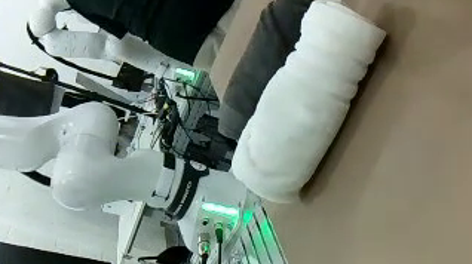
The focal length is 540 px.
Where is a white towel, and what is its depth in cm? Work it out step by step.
Position in the image: (309, 95)
Edges: (256, 195), (353, 11)
Size in pixels = sqrt((353 - 256)^2 + (195 - 11)^2) = 208 px
Physical size ≈ 21.0 cm
Depth = focal length * physical size / size in pixels = 540 * 21.0 / 208 = 54.5 cm
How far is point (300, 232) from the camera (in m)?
0.565
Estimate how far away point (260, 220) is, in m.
1.040
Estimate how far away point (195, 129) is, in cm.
232.2
